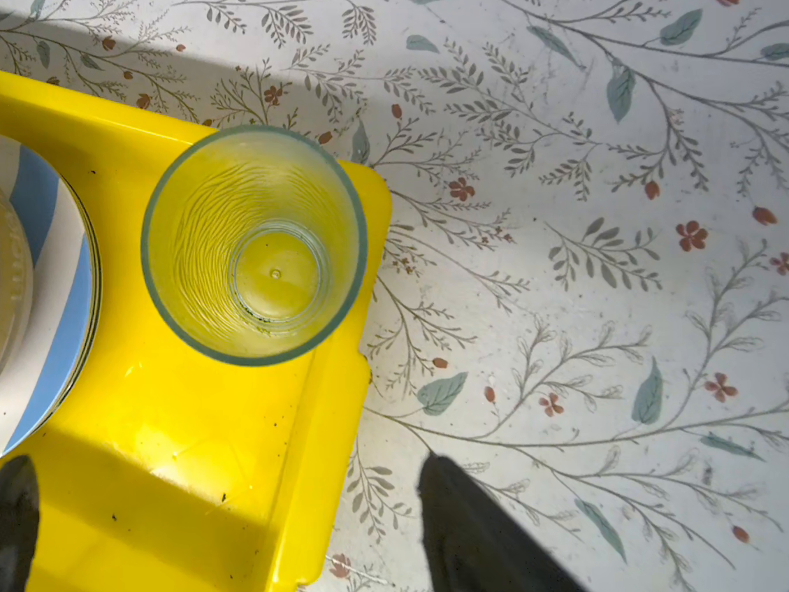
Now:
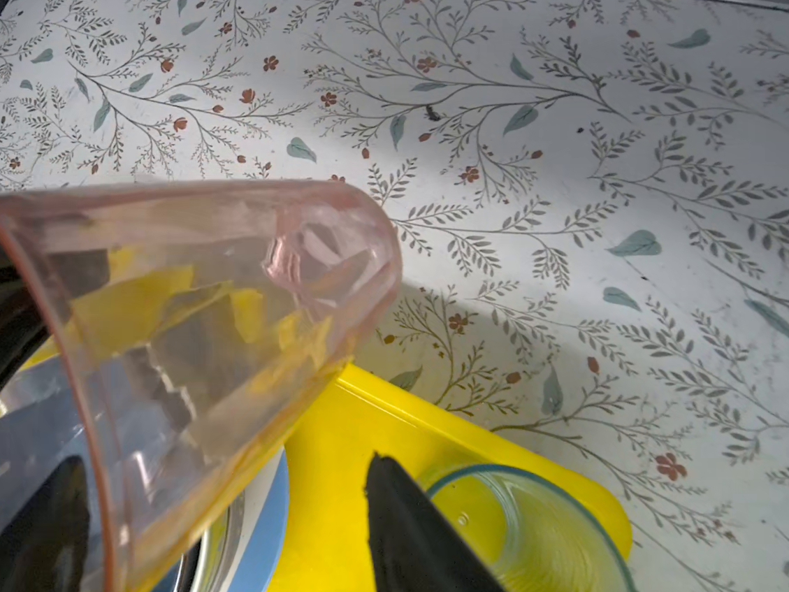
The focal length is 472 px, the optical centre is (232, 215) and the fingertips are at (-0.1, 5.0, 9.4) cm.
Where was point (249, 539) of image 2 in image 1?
[60, 312]
